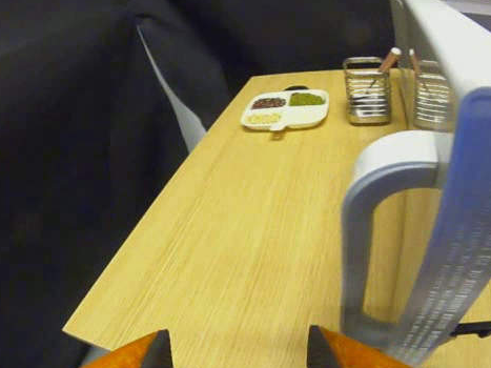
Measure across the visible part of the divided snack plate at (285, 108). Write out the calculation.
Actual span ≈ 16.3 cm
Edge pixels: (242, 116), (329, 105)
Span in pixels = √((329 − 242)² + (116 − 105)²) = 88 px
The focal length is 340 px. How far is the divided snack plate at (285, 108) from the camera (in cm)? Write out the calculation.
Distance from the camera = focal length × actual span ÷ span in pixels = 340 × 16.3 ÷ 88 = 63.0 cm
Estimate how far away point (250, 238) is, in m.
0.368
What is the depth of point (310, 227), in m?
0.360
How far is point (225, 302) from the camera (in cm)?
30.3
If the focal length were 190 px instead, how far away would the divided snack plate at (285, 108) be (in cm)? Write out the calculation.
Distance from the camera = focal length × actual span ÷ span in pixels = 190 × 16.3 ÷ 88 = 35.2 cm
